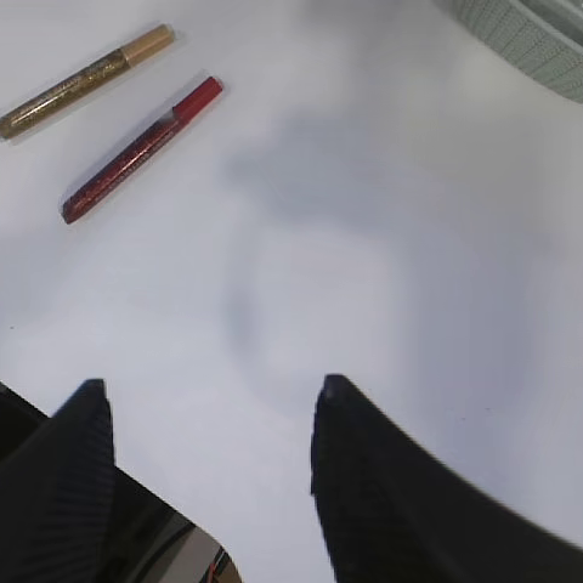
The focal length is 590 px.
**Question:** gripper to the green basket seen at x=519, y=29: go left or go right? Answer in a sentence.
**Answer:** To bring the tool in line with the green basket, nudge it right.

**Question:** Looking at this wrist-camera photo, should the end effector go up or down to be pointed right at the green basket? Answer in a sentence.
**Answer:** Aiming the end effector at the green basket requires, in the camera image, a move up.

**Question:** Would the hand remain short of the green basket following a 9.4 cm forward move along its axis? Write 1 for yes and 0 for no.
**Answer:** 1

